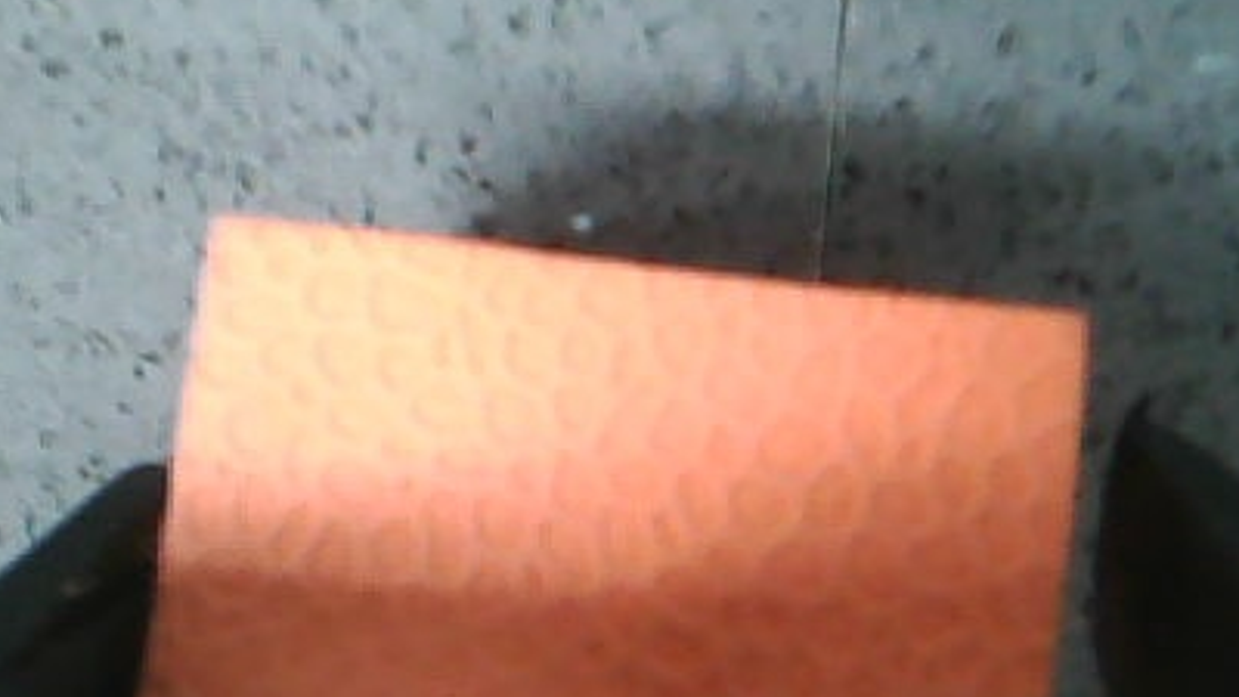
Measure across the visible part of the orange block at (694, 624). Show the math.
True size ≈ 5.6 cm
Edge pixels: (161, 565), (1051, 665)
Size in pixels = √((1051 − 161)² + (665 − 565)²) = 896 px
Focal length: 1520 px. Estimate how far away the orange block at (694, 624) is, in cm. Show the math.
Depth = focal length × true size ÷ size in pixels = 1520 × 5.6 ÷ 896 = 9.5 cm
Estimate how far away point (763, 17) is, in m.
0.168
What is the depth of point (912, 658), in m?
0.095
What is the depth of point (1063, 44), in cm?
16.5
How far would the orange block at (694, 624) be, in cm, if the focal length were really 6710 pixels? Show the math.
Depth = focal length × true size ÷ size in pixels = 6710 × 5.6 ÷ 896 = 41.9 cm
